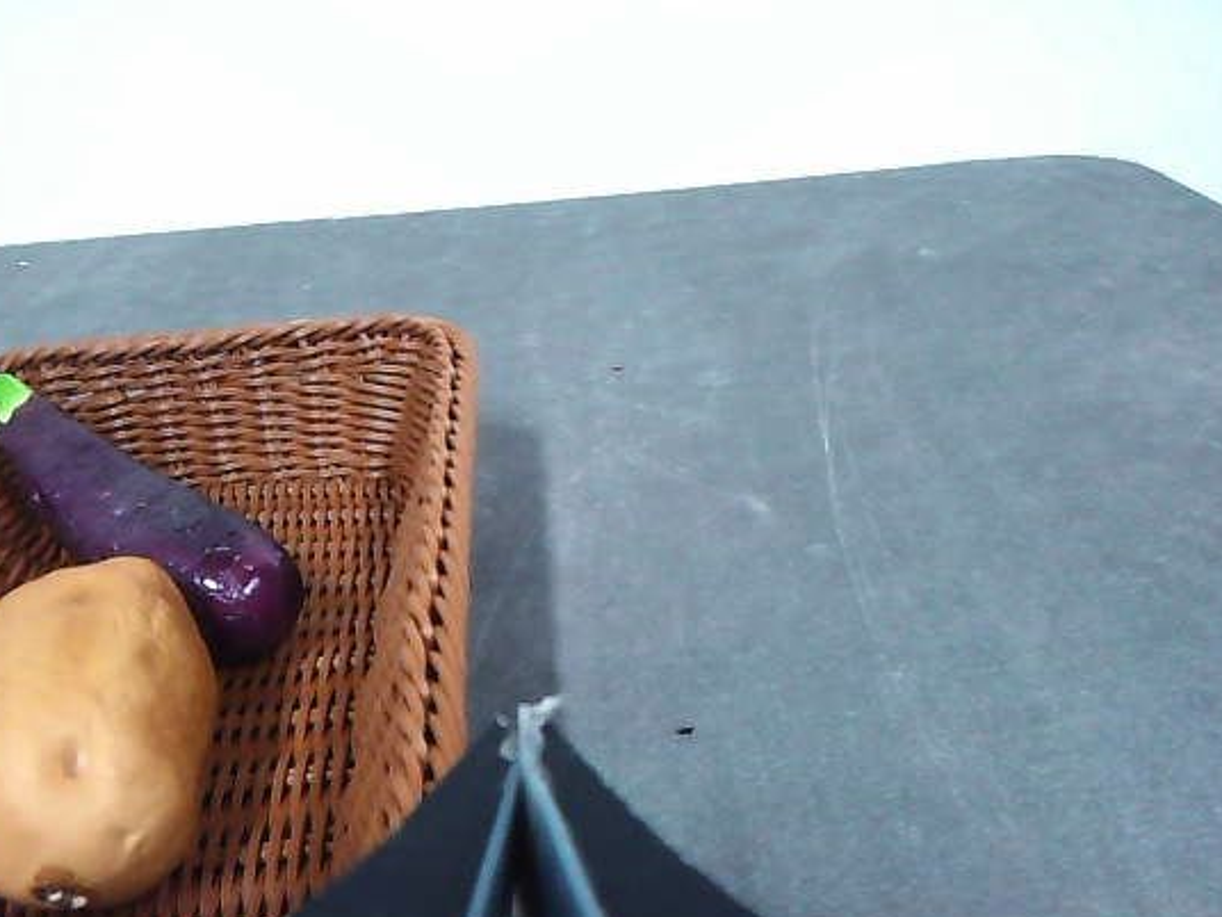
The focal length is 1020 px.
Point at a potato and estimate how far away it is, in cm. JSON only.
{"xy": [76, 733], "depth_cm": 22.0}
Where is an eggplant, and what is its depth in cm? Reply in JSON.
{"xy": [140, 521], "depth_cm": 30.6}
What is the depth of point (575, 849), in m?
0.094
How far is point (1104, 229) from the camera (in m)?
0.581
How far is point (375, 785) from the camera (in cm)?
23.1
